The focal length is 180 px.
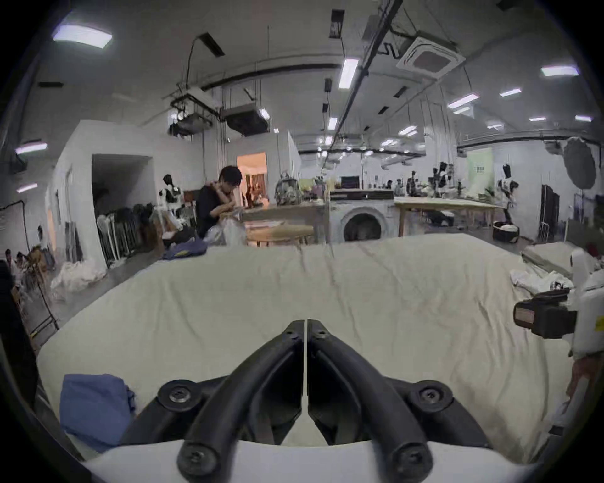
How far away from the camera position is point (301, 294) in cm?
50.5

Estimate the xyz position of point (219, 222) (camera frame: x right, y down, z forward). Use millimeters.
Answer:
(-792, -186, 1595)

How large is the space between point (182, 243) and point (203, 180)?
5.661 m

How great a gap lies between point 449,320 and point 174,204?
13.629ft

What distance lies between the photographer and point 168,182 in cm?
285.5

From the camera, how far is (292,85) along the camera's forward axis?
516.7 centimetres

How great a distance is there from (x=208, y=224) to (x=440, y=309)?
1.779 metres

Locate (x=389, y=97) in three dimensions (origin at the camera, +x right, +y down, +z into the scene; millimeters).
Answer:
(3938, -6524, 5751)

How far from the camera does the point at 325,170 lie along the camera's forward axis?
803.1 cm

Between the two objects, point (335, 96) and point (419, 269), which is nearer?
point (419, 269)

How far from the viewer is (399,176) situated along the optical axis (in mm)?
7172

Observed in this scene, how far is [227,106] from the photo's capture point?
15.505 feet

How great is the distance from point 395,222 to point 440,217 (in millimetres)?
3058

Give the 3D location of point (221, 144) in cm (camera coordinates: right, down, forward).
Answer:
(-288.5, -346.8, 538.1)

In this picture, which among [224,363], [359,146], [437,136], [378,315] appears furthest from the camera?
[359,146]

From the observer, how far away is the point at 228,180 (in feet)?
4.950

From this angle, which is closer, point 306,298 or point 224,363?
point 224,363

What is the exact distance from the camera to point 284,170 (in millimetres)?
6030

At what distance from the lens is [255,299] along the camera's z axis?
0.486m

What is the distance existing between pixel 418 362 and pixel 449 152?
295.02 inches

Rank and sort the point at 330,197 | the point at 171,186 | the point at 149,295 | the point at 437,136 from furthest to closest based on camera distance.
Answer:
the point at 437,136 > the point at 171,186 > the point at 330,197 > the point at 149,295

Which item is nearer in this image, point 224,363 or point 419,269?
point 224,363

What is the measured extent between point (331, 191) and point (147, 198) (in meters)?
4.935
